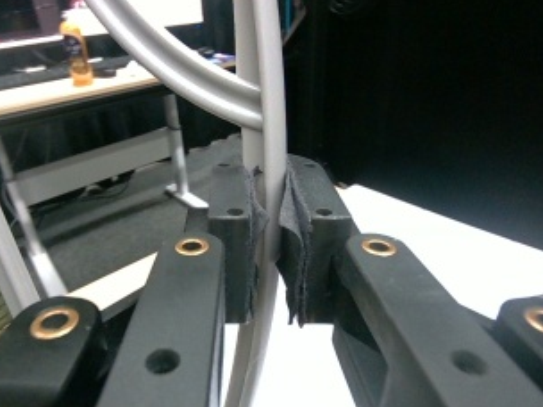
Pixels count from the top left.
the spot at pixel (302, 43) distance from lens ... 1.392 metres.
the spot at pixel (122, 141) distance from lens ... 1.775 metres.
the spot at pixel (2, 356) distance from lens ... 0.050 metres.
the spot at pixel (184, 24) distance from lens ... 1.686 metres.
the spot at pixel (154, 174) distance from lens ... 2.362 metres.
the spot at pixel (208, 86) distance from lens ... 0.096 metres.
